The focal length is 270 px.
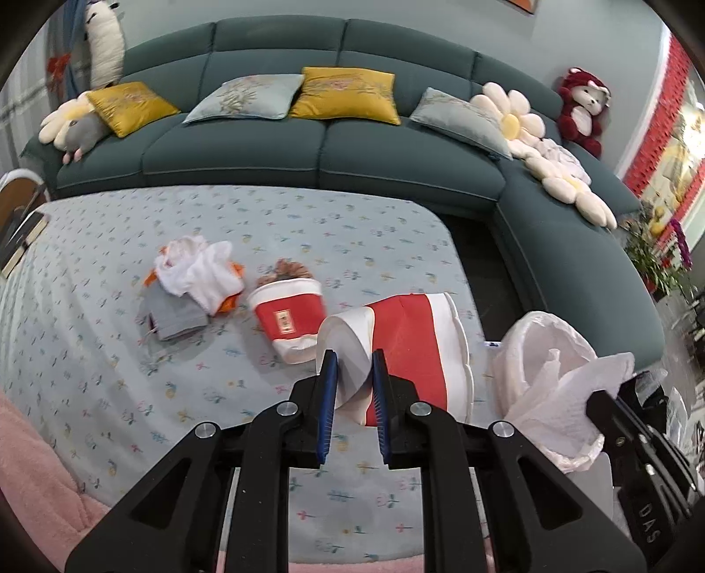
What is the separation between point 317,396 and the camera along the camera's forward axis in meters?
0.086

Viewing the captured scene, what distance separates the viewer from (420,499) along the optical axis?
0.208 metres

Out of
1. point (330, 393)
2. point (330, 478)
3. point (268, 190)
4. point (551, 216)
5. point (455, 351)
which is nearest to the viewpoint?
point (330, 393)

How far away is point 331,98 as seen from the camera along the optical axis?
2.830 feet

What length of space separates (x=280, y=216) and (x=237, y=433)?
41.6cm

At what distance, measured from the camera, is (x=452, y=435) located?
0.064 m

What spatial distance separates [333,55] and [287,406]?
4.917 ft

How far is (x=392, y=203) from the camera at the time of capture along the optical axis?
51.4 cm

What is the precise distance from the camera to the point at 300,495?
0.652 feet

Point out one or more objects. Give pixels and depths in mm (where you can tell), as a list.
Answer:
- pink blanket (40, 476)
- flowered tablecloth (110, 335)
- teal corner sofa (273, 149): 779 mm
- red-and-white paper cup (414, 353): 142 mm

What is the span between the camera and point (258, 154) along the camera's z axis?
0.775 m

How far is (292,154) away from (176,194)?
17.74 inches

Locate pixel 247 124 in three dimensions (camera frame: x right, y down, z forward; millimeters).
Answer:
(-378, -578, 792)

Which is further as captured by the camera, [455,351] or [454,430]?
[455,351]

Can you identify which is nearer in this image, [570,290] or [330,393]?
[330,393]

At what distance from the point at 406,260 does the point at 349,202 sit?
0.168 m

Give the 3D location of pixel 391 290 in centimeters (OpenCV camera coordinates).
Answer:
(5.2, 0.5, 37.3)

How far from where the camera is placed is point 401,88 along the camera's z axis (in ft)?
3.426
